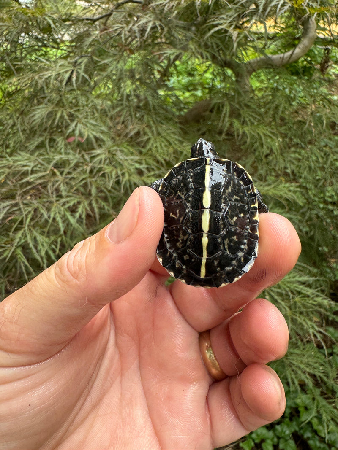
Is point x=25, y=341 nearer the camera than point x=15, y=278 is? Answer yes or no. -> yes
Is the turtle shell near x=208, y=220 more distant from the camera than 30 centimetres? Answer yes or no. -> no
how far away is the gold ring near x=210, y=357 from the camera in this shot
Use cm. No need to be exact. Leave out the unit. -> 17
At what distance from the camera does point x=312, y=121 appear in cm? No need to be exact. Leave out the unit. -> 21
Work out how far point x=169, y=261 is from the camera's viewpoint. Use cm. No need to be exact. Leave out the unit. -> 17
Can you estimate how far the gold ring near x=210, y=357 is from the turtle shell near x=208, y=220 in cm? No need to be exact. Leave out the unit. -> 6
